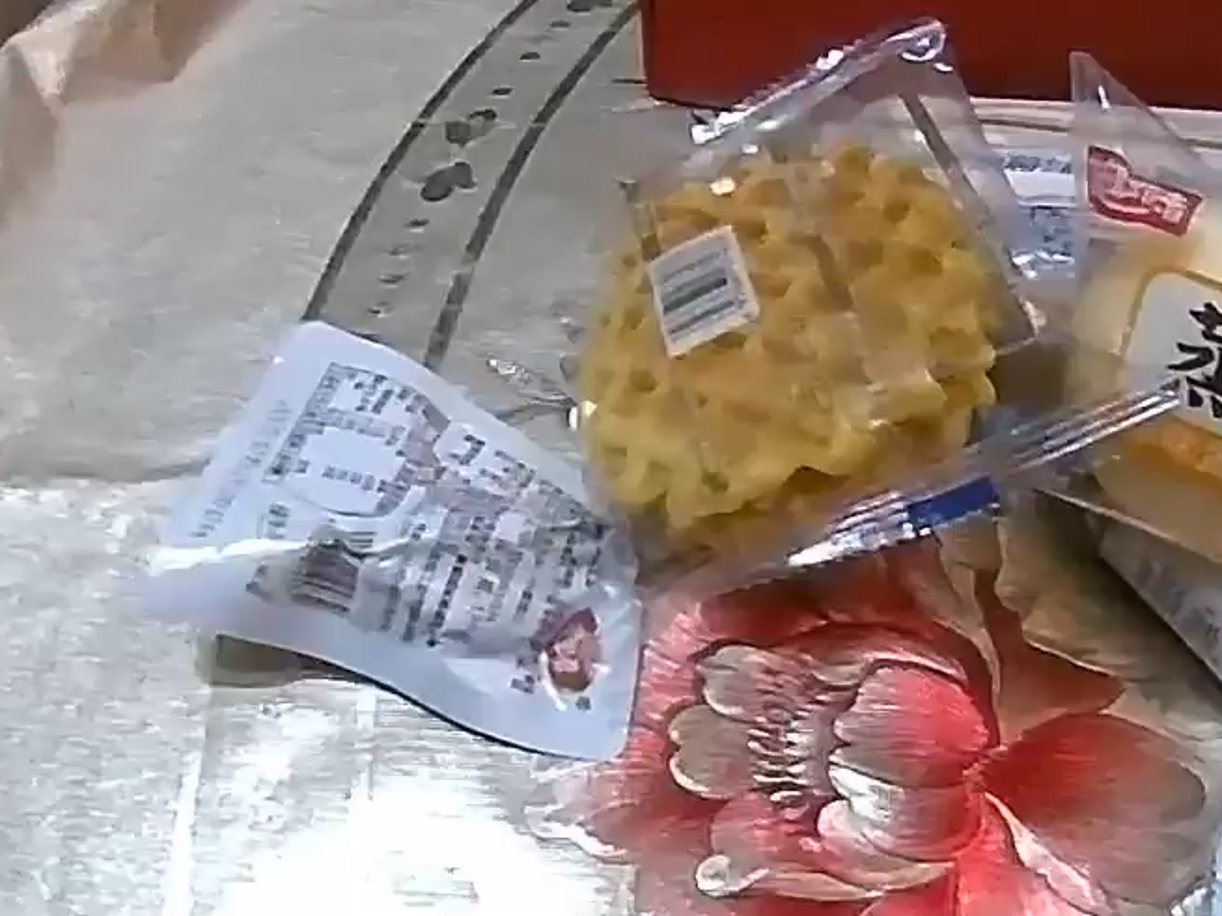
**In a y-up frame laid over the photo, is the y component of the offset vector from the waffle pack toward the silver pouch positive or negative?**
negative

**Turning the image 90 degrees clockwise, in which half would the silver pouch land, top or bottom?**
top

**With only rightward moves allowed in the camera's view, which of the silver pouch or the waffle pack should be moved to close the gap between them?**
the silver pouch

**If you rotated this photo by 180 degrees, would the waffle pack be the lower of the two, compared with the silver pouch?**
yes

**In an upside-down mirrored copy of this picture, flipped only top to bottom, which half holds the part of the floral foil-like cloth near (x=27, y=448): left or right?**
left

